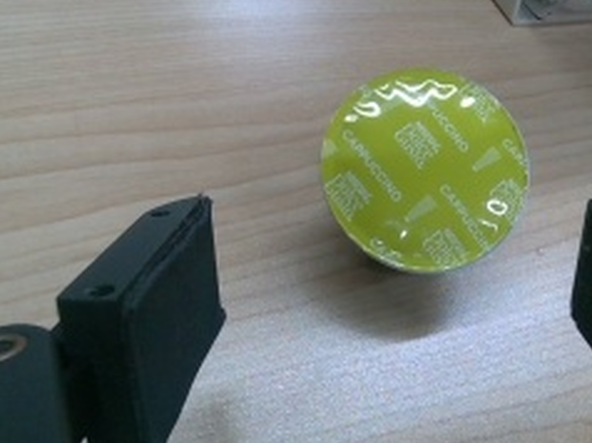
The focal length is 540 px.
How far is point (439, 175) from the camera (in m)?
0.134
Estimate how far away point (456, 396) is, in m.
0.140
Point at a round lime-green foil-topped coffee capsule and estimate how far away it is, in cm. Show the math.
Location: (426, 167)
Opposite edges: (322, 171), (528, 171)
Size in the image = 528 - 322 = 206 px
Physical size ≈ 5.3 cm
Distance from the camera = focal length * physical size / size in the image = 540 * 5.3 / 206 = 13.9 cm
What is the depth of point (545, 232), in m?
0.176
